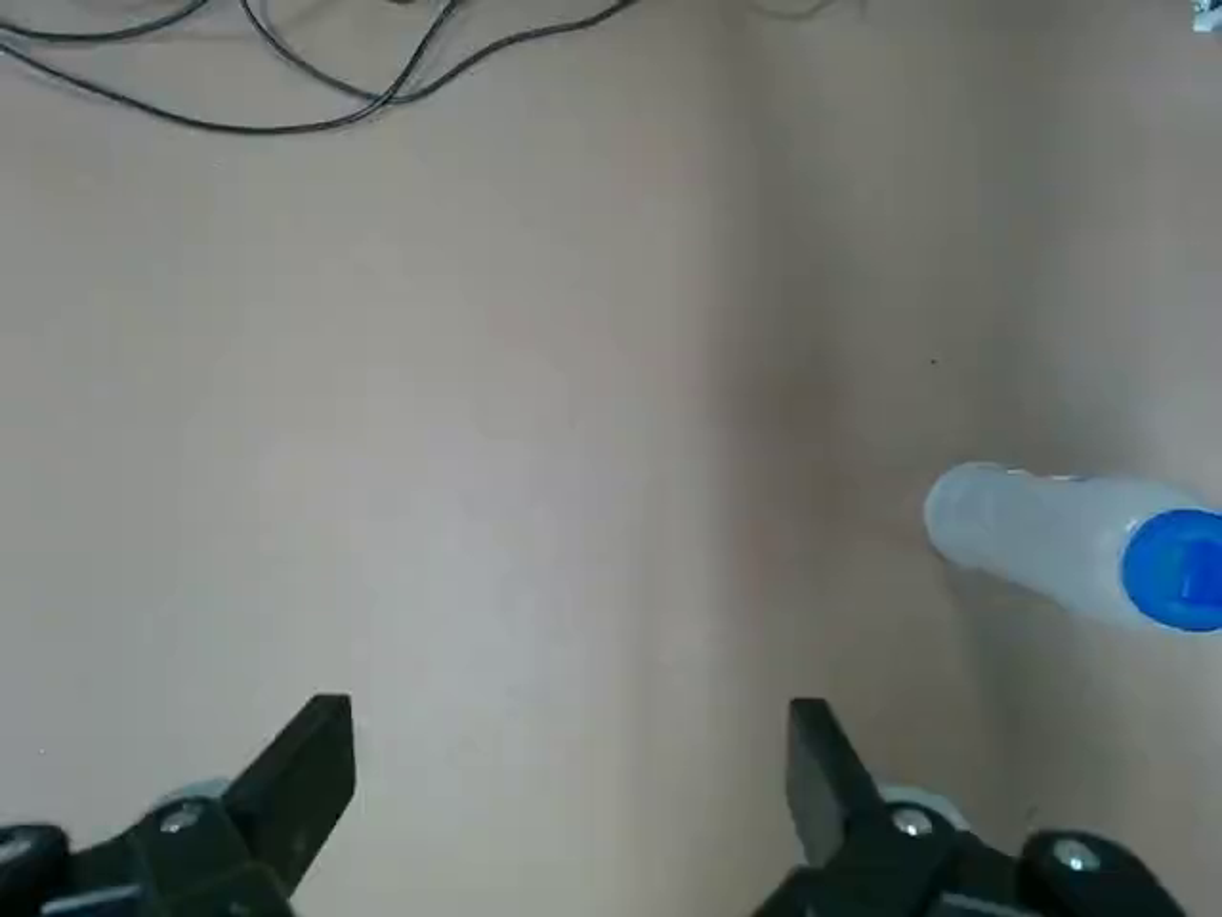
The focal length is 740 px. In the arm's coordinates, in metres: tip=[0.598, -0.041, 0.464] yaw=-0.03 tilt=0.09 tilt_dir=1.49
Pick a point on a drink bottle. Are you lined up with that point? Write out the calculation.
Drink bottle: at (1070, 543)
Where the gripper would land: (611, 508)
Offset right in the image ≈ 0.272 m
Offset up in the image ≈ -0.005 m
Image right, in the arm's axes = (cos(yaw), sin(yaw)) = (cos(-0.03), sin(-0.03)) = (1.000, -0.030)
Image up, in the arm's axes = (-sin(yaw), cos(yaw)) = (0.030, 1.000)
Move = offset right × image right + offset up × image up = 0.272 × (1.000, -0.030) + (-0.005) × (0.030, 1.000) = (0.272, -0.013) m
New position = tip + move = (0.598, -0.041) + (0.272, -0.013) = (0.870, -0.054) m
Length of the move = √(0.272² + (-0.013)²) = 0.272 m
Lined up (within 0.02 m)? 0.272 ≥ 0.02, so no
